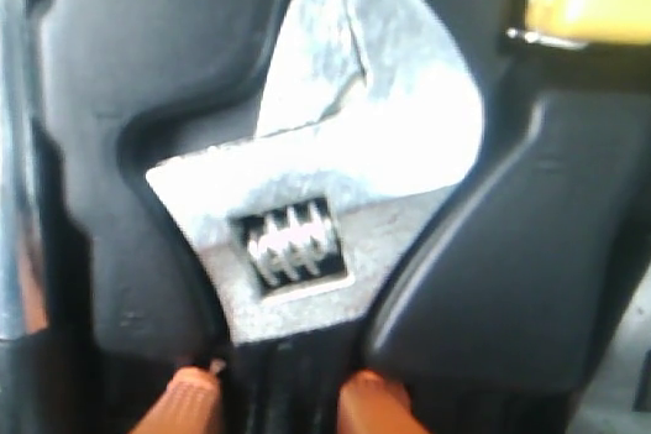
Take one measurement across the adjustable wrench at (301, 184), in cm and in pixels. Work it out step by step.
Real size: about 5.3 cm
Opposite edges: (217, 292), (434, 14)
Size in pixels = sqrt((434 - 217)^2 + (292 - 14)^2) = 353 px
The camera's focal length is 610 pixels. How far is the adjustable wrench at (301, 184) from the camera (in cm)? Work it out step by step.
Depth = focal length * real size / size in pixels = 610 * 5.3 / 353 = 9.2 cm
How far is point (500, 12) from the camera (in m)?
0.08
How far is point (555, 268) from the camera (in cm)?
9.5
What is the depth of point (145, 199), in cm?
9.3
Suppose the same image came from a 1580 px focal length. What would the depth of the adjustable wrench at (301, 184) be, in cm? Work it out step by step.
Depth = focal length * real size / size in pixels = 1580 * 5.3 / 353 = 23.7 cm
